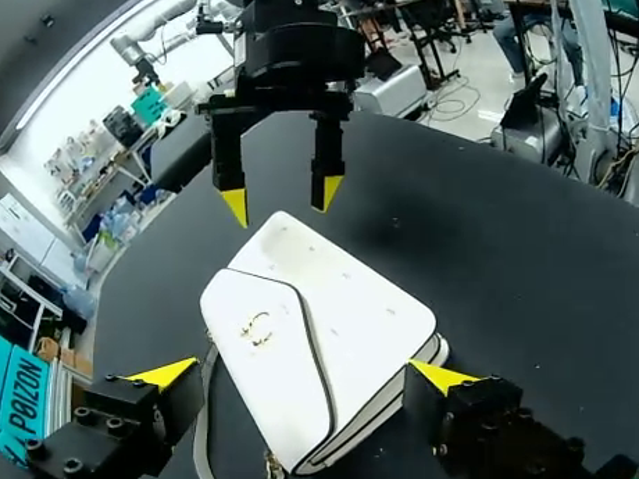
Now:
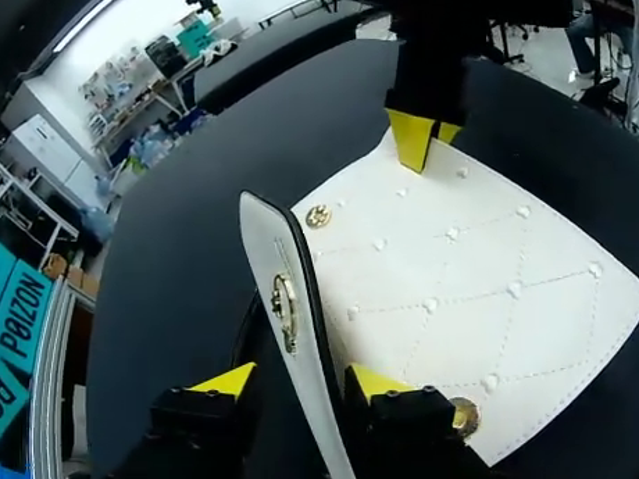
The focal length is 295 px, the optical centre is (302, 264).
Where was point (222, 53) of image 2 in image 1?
[173, 124]
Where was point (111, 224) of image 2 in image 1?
[93, 300]
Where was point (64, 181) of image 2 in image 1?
[41, 260]
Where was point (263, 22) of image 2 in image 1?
[211, 82]
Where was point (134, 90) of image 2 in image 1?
[97, 164]
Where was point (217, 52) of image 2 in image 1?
[168, 123]
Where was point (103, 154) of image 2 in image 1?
[75, 230]
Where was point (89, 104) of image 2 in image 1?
[56, 180]
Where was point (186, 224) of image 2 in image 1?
[156, 311]
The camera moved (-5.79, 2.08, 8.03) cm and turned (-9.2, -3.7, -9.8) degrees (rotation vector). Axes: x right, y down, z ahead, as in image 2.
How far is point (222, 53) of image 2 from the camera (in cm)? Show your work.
In image 1: (173, 124)
Lens distortion: too large to triangulate
Estimated depth ≈ 146.3 cm
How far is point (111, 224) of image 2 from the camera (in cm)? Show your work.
In image 1: (93, 300)
Lens distortion: too large to triangulate
Estimated depth ≈ 292.6 cm
